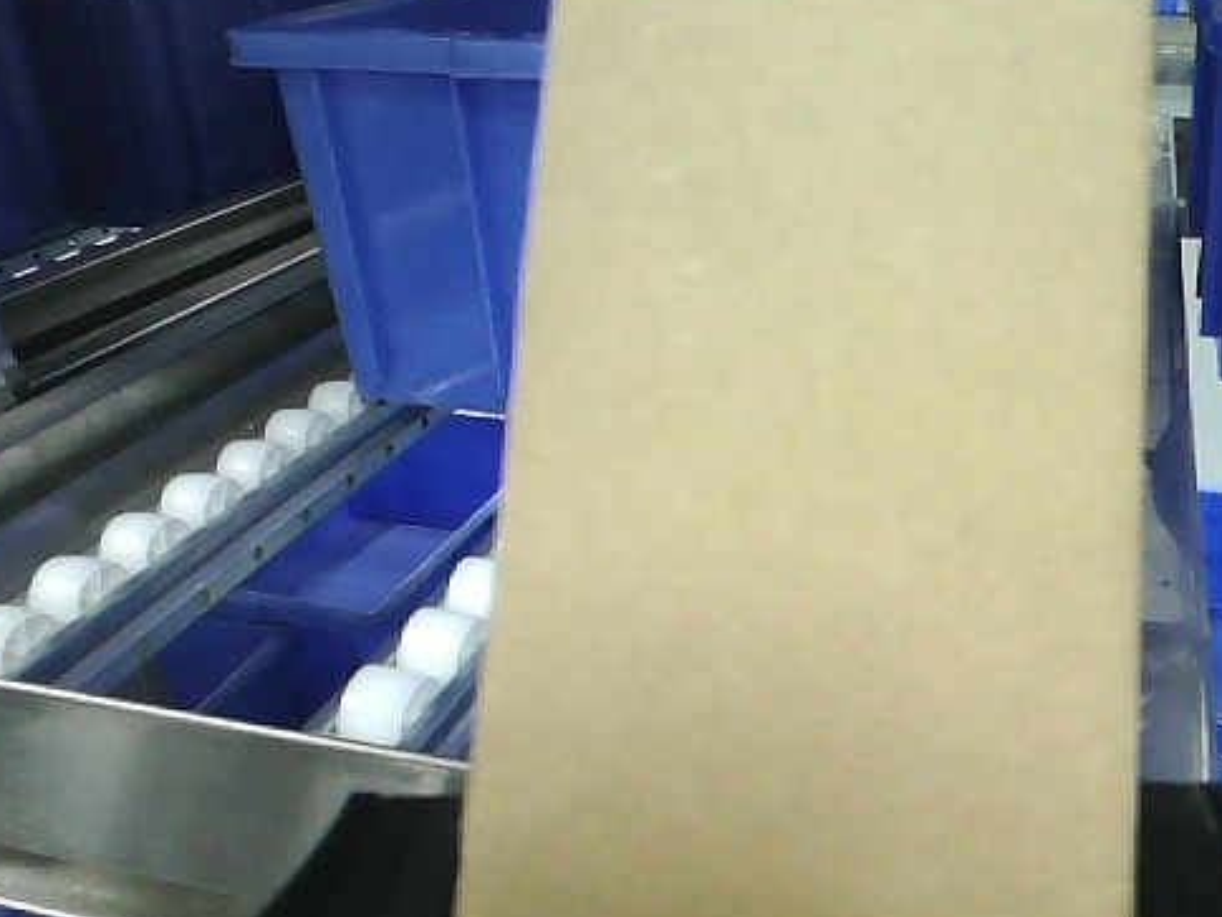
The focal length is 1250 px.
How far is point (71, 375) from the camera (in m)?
0.635
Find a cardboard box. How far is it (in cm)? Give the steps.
Pixel: (811, 521)
Opposite edges: (501, 564), (1140, 579)
Size in pixels = √((1140 - 501)² + (579 - 564)²) = 639 px
Physical size ≈ 4.5 cm
Depth = focal length · physical size / size in pixels = 1250 · 4.5 / 639 = 8.8 cm
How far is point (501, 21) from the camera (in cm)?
66.2
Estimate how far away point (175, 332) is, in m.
0.643
